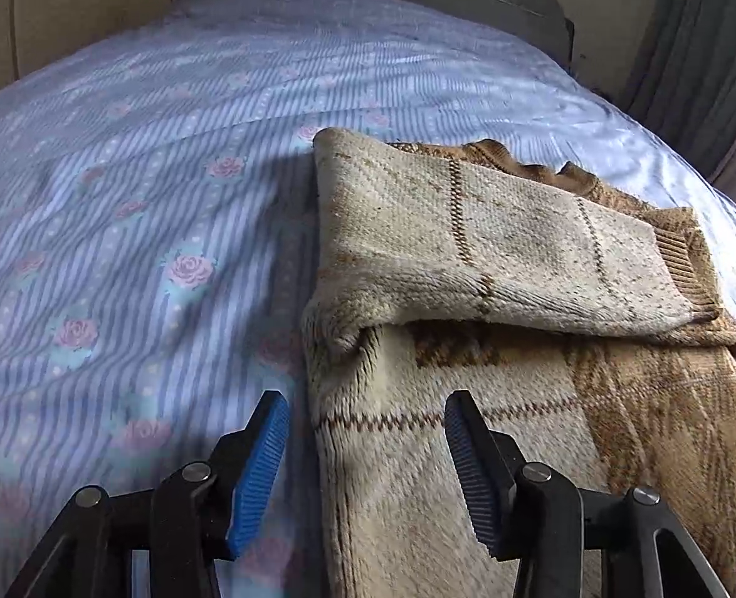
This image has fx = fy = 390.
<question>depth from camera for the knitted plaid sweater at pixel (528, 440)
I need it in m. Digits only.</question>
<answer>0.146</answer>
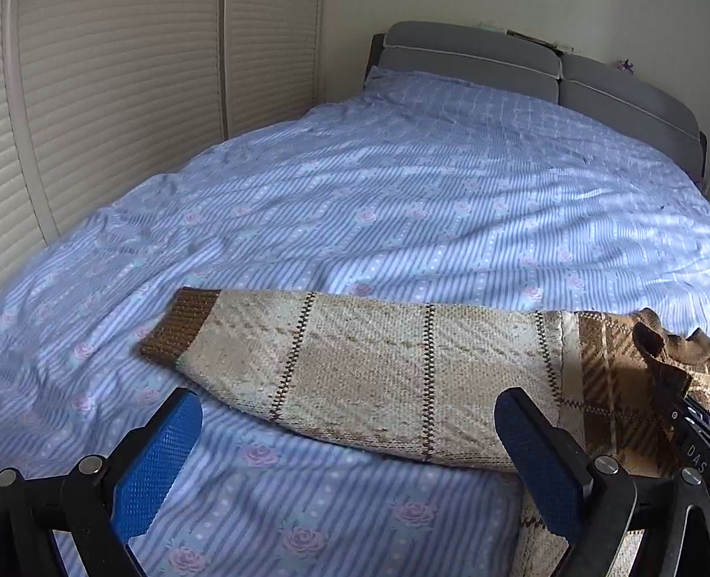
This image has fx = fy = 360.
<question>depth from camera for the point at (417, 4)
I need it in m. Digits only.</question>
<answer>1.484</answer>
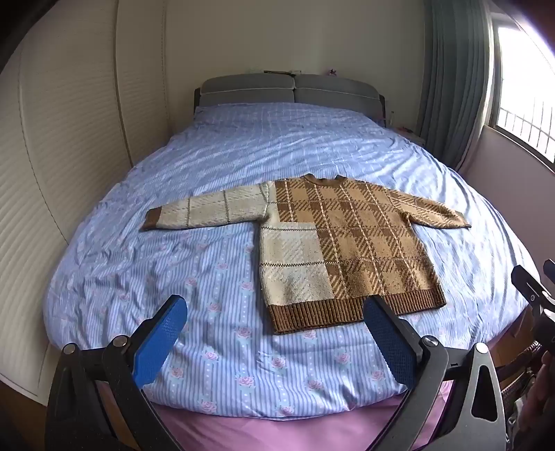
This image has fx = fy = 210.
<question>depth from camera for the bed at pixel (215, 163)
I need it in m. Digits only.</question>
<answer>0.734</answer>
